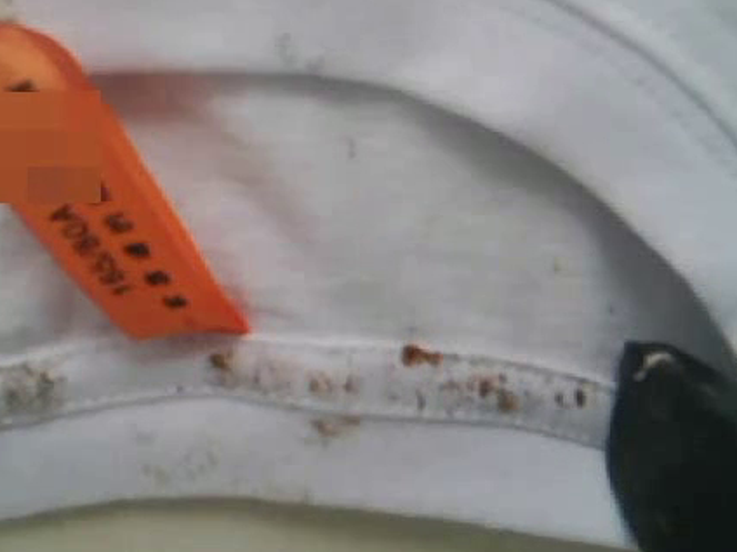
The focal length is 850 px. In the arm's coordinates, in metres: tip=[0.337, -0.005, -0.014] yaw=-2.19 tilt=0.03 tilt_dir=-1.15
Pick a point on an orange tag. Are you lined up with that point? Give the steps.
Orange tag: at (51, 144)
Going straight down, the gripper lands at: (284, 384)
Offset right in the picture ≈ -0.028 m
Offset up in the picture ≈ 0.039 m
Picture right, in the arm's axes = (cos(yaw), sin(yaw)) = (cos(-2.19), sin(-2.19)) = (-0.580, -0.814)
Picture up, in the arm's axes = (-sin(yaw), cos(yaw)) = (0.814, -0.580)
Move = offset right × picture right + offset up × picture up = -0.028 × (-0.580, -0.814) + 0.039 × (0.814, -0.580) = (0.048, 0.000) m
New position = tip + move = (0.337, -0.005) + (0.048, 0.000) = (0.385, -0.005) m
Distance to move = √(0.048² + 0.000²) = 0.048 m
Lined up (within 0.02 m)? 0.048 ≥ 0.02, so no
